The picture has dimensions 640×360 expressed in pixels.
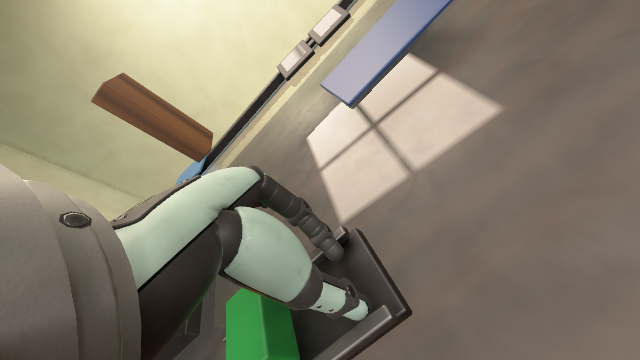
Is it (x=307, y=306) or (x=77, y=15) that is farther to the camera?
(x=77, y=15)

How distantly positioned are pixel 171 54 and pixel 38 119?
1.743 meters

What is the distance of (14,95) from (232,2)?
2.644m

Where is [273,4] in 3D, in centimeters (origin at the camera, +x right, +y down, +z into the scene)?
(-57.4, -216.6, 290.8)

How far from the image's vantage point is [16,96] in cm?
263.7

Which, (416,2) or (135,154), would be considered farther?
(135,154)

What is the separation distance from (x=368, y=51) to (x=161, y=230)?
0.365 m

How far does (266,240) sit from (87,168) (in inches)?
176.95

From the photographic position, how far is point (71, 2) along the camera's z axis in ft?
7.843

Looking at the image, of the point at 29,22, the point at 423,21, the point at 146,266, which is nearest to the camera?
the point at 146,266

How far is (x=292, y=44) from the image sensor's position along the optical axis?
3.206m

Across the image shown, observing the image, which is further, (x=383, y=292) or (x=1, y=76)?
(x=1, y=76)

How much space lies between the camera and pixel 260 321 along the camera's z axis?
0.124m

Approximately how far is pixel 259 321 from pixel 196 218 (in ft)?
0.284

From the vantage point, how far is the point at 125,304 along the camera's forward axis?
1.60 inches

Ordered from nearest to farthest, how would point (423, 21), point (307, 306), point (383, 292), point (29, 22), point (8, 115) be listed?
1. point (307, 306)
2. point (383, 292)
3. point (423, 21)
4. point (29, 22)
5. point (8, 115)

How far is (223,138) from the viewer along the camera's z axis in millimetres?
599

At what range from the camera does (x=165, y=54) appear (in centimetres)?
284.4

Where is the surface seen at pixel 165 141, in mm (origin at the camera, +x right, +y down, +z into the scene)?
(-203, -51, 309)

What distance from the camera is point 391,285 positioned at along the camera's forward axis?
0.127 meters

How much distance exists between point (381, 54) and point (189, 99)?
3527 mm

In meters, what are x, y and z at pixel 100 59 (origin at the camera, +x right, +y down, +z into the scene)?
(-2.505, -1.375, 2.688)

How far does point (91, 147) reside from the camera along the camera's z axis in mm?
3125
